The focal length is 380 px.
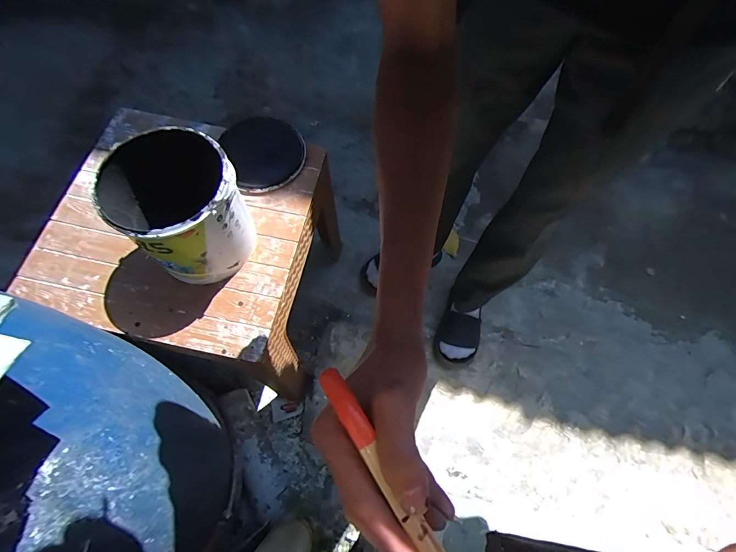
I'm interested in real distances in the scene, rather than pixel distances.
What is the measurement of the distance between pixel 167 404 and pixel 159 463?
9.4cm

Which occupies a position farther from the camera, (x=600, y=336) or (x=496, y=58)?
(x=600, y=336)

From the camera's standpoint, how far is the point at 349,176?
135.5 centimetres

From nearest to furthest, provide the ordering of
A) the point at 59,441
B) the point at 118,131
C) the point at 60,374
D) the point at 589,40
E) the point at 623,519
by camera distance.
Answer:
1. the point at 59,441
2. the point at 60,374
3. the point at 589,40
4. the point at 118,131
5. the point at 623,519

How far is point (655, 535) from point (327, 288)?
3.395 feet

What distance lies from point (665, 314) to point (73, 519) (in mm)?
1473

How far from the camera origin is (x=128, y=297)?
0.64 metres

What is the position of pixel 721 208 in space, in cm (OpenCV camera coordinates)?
(127.6, -24.3, 135.5)

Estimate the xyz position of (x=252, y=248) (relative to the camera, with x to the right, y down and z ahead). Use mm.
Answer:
(-209, -49, 680)

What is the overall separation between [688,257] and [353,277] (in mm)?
1152

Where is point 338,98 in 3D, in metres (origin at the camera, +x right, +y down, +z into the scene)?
(-0.120, -0.714, 1.510)

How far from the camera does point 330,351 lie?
100.2 cm

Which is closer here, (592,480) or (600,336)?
(592,480)

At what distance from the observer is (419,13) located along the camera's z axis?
0.29m

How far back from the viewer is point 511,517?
90.4cm

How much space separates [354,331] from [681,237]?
3.982 ft

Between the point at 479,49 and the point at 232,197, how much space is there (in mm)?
386

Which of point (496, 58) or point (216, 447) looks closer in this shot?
point (496, 58)

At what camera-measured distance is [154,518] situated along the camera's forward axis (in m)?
0.46

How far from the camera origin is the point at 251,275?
0.67 m

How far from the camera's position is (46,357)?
36.6 cm

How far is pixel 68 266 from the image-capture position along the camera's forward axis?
25.78 inches

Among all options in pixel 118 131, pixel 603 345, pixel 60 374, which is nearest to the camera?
pixel 60 374
